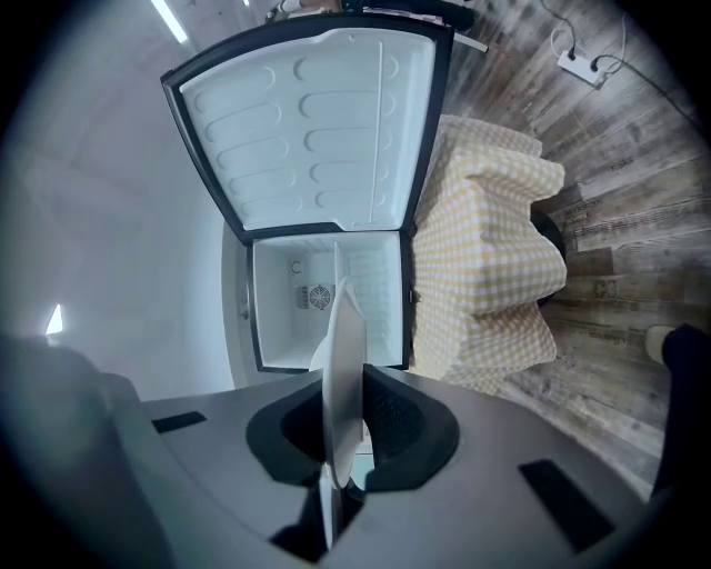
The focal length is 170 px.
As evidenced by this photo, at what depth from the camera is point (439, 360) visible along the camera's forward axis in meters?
0.323

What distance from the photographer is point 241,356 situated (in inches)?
58.77

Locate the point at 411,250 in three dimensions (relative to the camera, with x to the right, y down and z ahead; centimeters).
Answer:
(16.3, -10.1, 46.8)

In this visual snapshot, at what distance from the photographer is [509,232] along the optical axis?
8.14 inches

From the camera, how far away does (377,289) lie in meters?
0.651

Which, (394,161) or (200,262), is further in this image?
(200,262)

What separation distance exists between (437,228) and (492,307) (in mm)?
188

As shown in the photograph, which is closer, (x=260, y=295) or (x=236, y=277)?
(x=260, y=295)

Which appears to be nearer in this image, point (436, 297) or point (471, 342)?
point (471, 342)

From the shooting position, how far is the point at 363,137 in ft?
0.756

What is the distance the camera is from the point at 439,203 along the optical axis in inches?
11.44

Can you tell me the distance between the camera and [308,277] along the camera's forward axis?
64.8cm

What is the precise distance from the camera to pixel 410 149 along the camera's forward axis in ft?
0.747

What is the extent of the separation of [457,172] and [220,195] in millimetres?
463

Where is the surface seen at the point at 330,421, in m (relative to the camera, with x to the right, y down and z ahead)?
(-0.013, 0.071, 0.073)

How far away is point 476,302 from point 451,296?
0.062m

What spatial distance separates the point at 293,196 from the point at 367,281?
16.27 inches

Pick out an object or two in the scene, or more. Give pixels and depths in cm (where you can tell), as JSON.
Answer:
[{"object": "plate", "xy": [342, 368]}, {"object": "fridge", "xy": [323, 301], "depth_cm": 64.4}]
